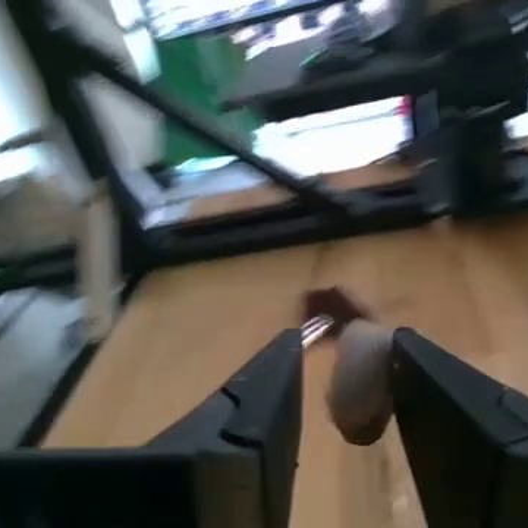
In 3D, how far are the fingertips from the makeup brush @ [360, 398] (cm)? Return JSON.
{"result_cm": 1.2}
